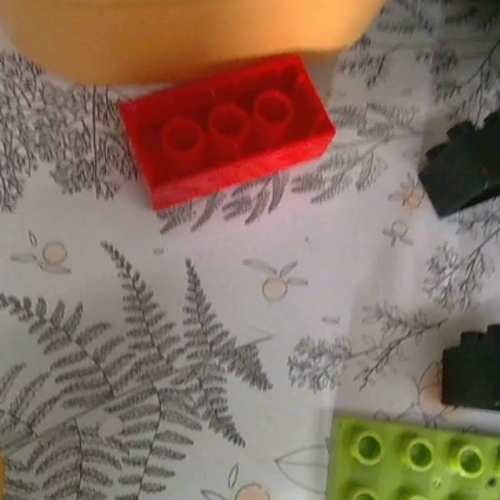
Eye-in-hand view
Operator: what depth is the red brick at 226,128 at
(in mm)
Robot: 176 mm
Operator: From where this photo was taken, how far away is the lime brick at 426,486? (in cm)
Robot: 16.0 cm
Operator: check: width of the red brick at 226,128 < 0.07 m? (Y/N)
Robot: Y
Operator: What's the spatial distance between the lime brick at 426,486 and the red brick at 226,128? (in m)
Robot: 0.127 m
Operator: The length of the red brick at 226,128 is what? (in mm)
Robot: 64 mm
